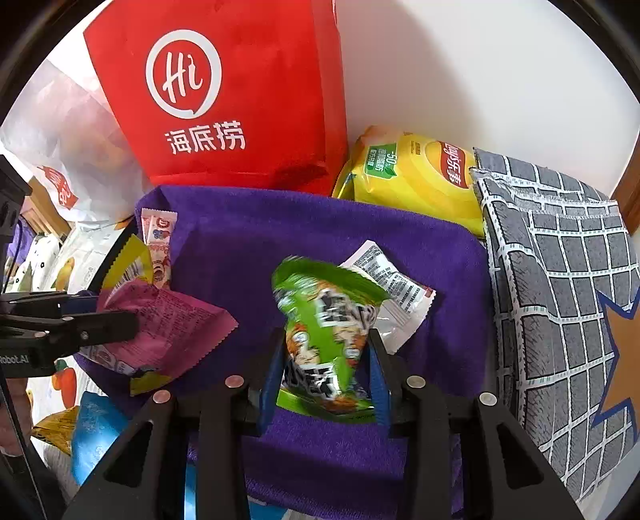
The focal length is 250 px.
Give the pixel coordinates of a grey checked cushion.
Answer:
(560, 300)

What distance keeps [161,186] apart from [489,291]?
0.335 m

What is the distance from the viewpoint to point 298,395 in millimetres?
97

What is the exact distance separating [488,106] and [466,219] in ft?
0.508

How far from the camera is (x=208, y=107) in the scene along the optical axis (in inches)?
5.65

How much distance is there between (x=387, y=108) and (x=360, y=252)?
0.594 ft

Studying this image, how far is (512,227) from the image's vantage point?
0.436 ft

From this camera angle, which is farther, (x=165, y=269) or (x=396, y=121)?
(x=396, y=121)

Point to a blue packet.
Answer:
(96, 432)

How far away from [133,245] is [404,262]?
196mm

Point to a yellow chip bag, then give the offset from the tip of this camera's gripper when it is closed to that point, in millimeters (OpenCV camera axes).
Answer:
(416, 176), offset (78, -119, 62)

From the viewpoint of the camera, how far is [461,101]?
19.2cm

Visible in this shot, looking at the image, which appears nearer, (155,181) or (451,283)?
(451,283)

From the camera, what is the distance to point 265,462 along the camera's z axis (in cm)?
11.9

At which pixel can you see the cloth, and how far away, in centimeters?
(280,240), 20.7 centimeters

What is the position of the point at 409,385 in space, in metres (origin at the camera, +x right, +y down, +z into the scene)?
(0.028, 0.038, 0.073)

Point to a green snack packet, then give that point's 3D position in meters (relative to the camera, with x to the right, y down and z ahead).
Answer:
(324, 332), at (0.000, 0.024, 0.095)

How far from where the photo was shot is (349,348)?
93mm

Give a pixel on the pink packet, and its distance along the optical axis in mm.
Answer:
(172, 332), 131 mm

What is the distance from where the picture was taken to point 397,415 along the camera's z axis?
6.5 cm

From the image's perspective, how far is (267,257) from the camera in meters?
0.201

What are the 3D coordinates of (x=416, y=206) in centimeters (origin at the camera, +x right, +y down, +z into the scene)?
(7.5, -5.4, 18.8)
